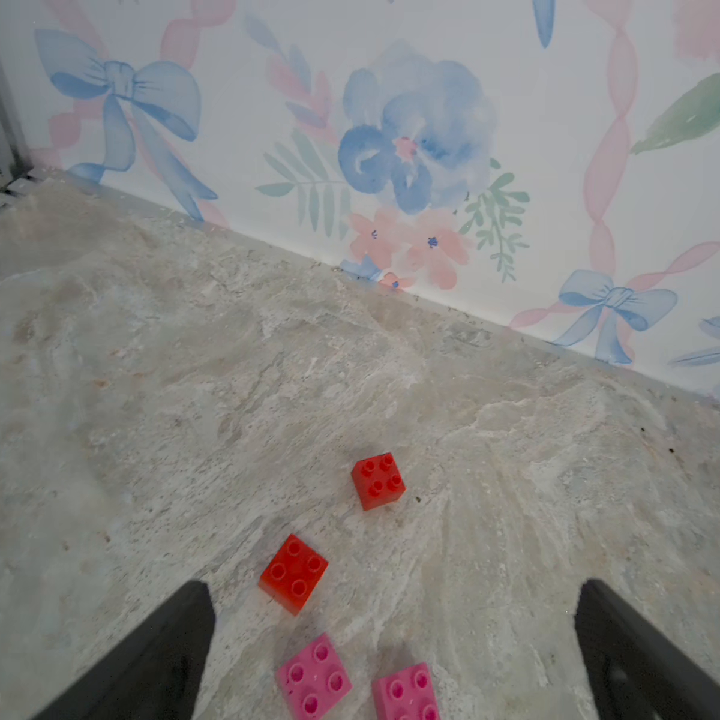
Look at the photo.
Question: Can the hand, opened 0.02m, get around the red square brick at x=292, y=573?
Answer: no

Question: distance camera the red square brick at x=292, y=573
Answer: From the viewpoint of this photo, the red square brick at x=292, y=573 is 25.4cm away.

